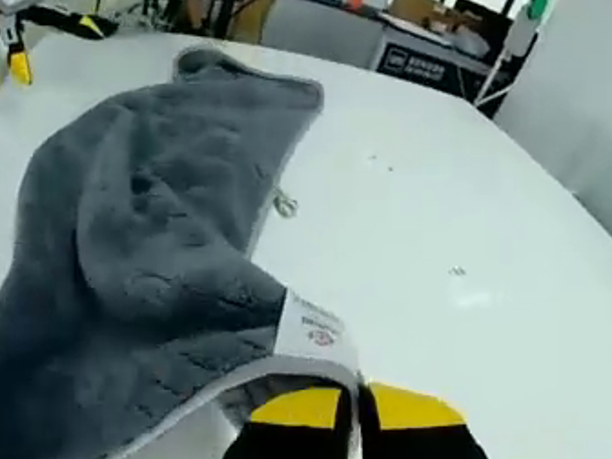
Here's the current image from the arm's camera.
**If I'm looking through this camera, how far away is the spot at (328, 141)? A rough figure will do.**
About 569 millimeters

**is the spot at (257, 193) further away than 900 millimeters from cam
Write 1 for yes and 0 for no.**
0

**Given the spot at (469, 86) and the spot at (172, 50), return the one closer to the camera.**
The spot at (172, 50)

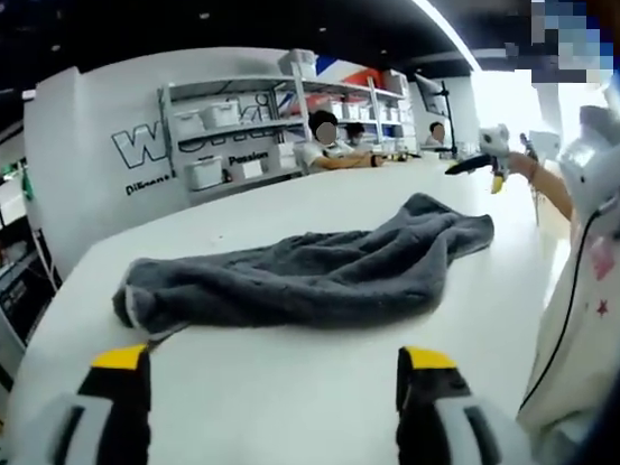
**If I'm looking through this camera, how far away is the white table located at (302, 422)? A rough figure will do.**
About 128 millimeters

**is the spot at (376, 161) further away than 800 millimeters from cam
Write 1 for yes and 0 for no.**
1

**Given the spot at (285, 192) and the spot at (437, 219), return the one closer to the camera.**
The spot at (437, 219)

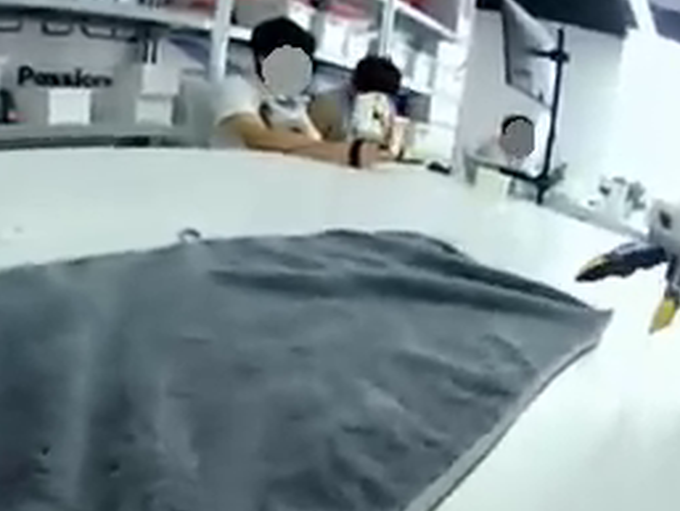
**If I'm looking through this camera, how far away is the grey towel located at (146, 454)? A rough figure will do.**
About 198 millimeters

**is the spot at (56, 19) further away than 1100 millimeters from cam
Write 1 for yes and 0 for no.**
1

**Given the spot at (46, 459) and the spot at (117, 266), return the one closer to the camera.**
The spot at (46, 459)

